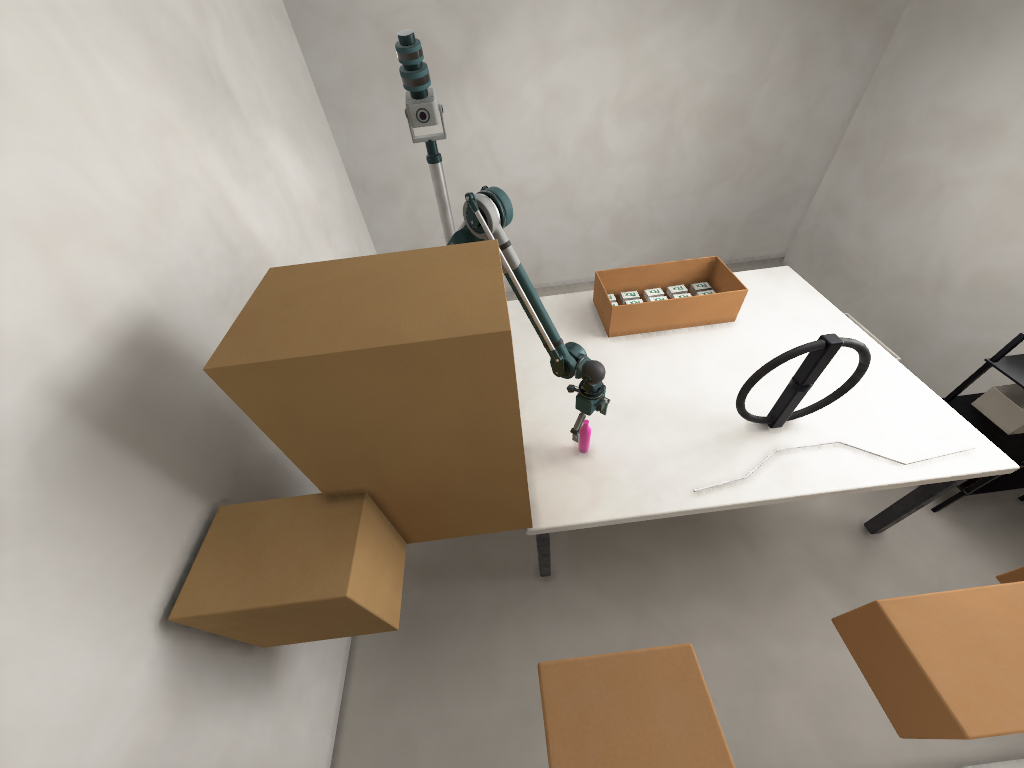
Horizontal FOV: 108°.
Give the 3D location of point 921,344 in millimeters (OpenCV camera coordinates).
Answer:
(2794, -270, 2579)

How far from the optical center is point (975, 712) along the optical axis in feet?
2.54

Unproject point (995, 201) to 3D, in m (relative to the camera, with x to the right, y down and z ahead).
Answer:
(2.700, -1.019, 2.110)

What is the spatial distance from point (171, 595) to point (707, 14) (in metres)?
3.93

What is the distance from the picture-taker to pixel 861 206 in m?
2.87

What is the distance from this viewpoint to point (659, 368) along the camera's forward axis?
193.1cm

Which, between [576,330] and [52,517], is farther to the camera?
[576,330]

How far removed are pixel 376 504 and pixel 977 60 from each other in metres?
3.84

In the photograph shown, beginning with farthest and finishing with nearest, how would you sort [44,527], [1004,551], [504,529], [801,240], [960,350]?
[801,240], [960,350], [1004,551], [504,529], [44,527]

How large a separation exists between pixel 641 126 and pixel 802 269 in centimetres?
202.8

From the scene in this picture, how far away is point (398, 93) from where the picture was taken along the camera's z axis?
258.9 centimetres

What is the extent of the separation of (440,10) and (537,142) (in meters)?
0.96

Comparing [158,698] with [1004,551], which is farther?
[1004,551]

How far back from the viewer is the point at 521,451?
3.415 ft

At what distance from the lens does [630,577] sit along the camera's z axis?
1.96 metres

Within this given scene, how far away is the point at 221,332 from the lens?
1.27 meters

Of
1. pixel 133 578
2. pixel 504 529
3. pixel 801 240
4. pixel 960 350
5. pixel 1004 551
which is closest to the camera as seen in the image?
pixel 133 578

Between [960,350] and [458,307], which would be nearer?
[458,307]

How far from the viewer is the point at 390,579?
4.010 feet

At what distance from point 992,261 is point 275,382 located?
3576mm

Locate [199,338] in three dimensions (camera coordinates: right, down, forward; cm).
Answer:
(-97.5, -14.2, 118.0)

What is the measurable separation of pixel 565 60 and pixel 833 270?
2720 millimetres

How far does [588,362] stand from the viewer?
1270 millimetres
